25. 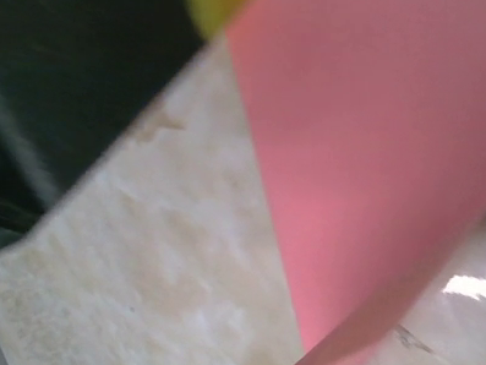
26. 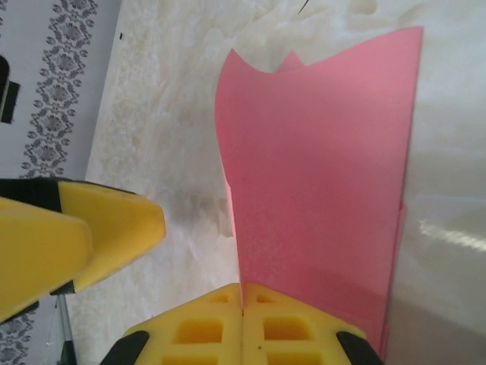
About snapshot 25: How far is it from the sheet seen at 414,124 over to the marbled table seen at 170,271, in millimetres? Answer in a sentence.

I get 142 millimeters.

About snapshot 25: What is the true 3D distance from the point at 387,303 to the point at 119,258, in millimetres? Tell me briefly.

Best guess: 165 millimeters.

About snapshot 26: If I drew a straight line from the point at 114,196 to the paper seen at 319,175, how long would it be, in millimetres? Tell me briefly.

Straight line: 94 millimeters.

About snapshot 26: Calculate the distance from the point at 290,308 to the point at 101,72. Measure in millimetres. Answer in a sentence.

That's roughly 619 millimeters.

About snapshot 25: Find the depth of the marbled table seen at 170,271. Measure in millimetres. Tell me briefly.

220 millimeters.

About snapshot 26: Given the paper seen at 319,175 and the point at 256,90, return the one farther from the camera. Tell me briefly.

Farther: the point at 256,90

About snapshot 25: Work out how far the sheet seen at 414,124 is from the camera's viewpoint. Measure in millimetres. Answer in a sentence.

That's 111 millimeters.

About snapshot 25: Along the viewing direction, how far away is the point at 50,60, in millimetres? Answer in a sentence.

That's 64 millimeters.

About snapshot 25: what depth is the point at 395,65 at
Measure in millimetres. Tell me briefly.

About 111 millimeters.

